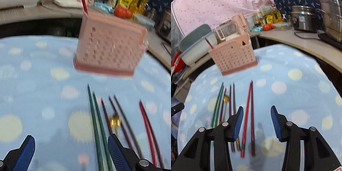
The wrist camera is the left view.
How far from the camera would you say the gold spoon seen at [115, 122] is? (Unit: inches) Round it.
Approx. 10 inches
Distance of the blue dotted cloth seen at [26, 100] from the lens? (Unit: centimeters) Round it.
Approx. 25 centimeters
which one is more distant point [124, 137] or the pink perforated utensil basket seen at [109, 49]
The pink perforated utensil basket seen at [109, 49]
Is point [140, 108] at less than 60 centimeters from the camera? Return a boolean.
True
